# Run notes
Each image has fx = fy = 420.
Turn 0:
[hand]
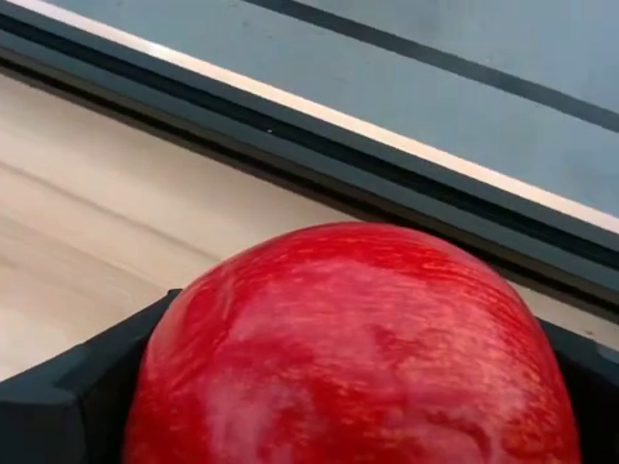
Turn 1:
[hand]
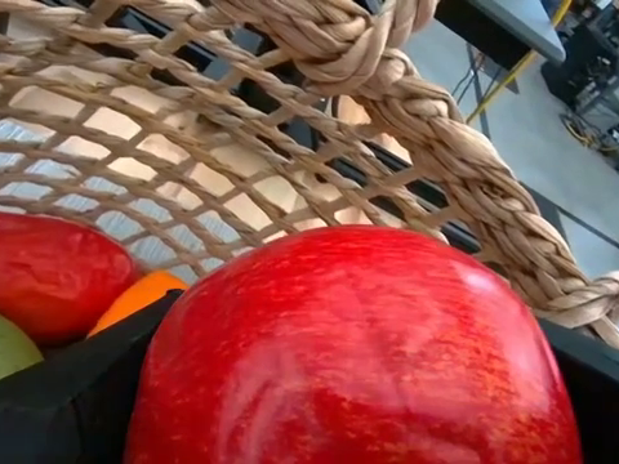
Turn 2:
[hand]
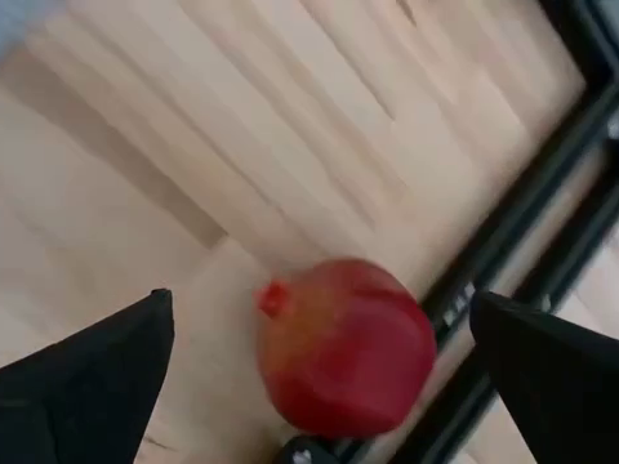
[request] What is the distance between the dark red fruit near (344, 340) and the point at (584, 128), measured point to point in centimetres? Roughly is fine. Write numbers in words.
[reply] Twenty-three centimetres
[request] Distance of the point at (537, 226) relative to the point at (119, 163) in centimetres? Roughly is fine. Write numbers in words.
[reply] Twenty-seven centimetres
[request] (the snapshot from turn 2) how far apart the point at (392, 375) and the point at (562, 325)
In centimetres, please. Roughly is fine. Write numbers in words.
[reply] Ten centimetres
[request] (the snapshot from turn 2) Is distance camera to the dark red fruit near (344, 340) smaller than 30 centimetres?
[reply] Yes
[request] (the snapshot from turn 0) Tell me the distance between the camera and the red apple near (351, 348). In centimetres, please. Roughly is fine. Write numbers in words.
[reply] Six centimetres
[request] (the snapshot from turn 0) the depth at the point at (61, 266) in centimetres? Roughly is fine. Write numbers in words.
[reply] Fourteen centimetres
